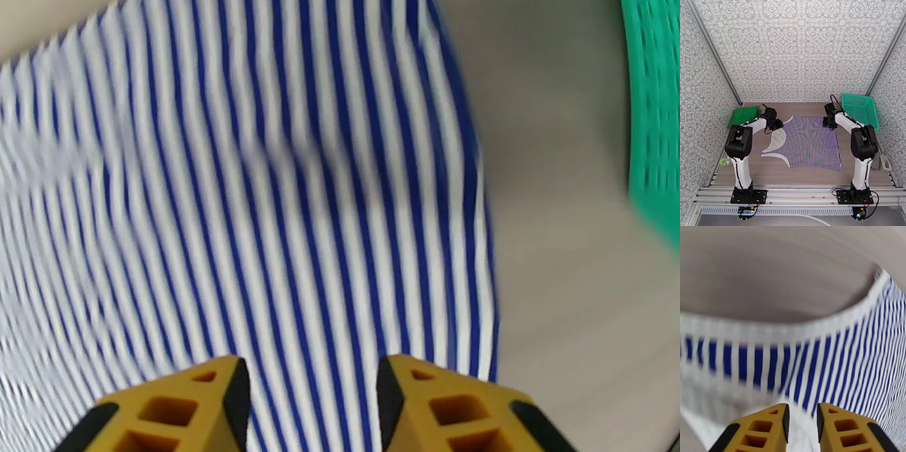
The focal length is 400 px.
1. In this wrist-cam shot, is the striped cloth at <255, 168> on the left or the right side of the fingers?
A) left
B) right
A) left
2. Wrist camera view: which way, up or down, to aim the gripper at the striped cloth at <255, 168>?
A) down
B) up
B) up
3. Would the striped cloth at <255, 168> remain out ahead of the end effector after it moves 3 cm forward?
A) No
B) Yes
B) Yes
